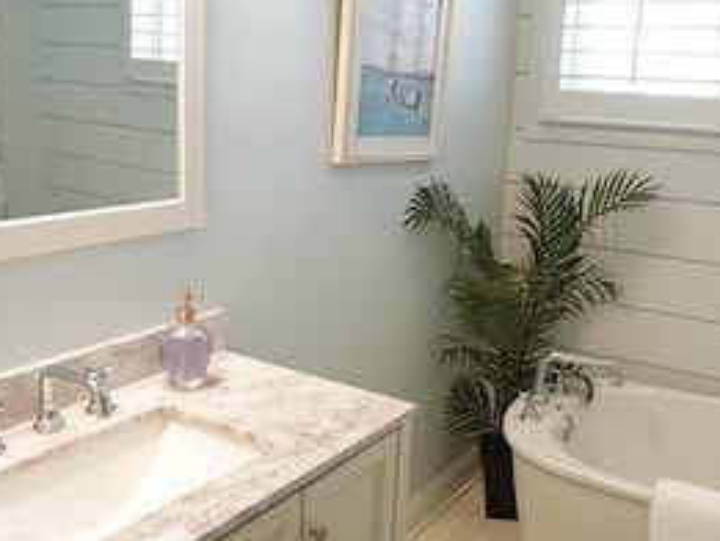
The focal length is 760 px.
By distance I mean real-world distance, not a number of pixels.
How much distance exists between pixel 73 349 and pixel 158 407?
20cm

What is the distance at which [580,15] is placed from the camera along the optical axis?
8.92 feet

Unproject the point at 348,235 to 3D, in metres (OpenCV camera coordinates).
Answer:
(-0.03, -0.10, 2.16)

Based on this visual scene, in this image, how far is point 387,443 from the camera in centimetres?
148

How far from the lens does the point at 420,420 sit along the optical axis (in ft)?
8.86

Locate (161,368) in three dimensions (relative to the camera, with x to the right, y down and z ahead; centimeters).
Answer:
(-41, 21, 160)

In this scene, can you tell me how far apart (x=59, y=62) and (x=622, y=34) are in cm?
194

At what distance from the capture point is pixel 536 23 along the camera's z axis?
2.81 m

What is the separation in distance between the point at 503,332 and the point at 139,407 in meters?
1.42

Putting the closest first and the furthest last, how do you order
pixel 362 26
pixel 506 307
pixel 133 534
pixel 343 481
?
pixel 133 534
pixel 343 481
pixel 362 26
pixel 506 307

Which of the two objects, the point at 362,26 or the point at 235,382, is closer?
the point at 235,382

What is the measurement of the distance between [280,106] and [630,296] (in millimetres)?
1578

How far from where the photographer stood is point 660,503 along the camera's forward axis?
184cm

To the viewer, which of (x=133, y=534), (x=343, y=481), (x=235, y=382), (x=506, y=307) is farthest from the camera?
(x=506, y=307)

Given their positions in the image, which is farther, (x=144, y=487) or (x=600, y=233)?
(x=600, y=233)

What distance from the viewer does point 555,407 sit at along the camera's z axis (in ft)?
7.88

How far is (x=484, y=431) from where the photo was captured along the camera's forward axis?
277 cm

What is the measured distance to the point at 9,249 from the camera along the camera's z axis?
4.36 feet

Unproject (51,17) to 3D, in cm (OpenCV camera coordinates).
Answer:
(-56, -46, 142)

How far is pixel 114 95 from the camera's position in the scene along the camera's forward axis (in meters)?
1.53

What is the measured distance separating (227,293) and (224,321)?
65 millimetres

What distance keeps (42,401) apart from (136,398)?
0.62ft

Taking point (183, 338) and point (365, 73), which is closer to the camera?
point (183, 338)
